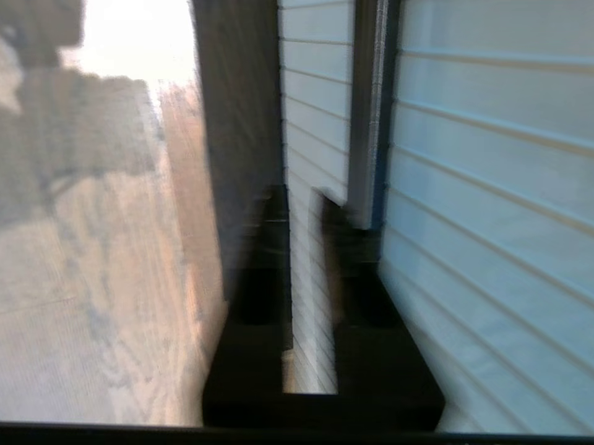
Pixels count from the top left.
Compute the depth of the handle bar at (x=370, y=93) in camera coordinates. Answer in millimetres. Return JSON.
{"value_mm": 191}

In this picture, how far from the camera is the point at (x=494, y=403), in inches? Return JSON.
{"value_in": 6.8}

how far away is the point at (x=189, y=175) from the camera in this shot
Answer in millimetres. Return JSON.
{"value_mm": 444}

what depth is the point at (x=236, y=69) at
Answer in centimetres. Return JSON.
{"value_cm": 42.2}

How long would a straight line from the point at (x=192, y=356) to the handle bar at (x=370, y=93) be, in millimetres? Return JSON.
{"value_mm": 468}

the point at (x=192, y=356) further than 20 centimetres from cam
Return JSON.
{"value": true}

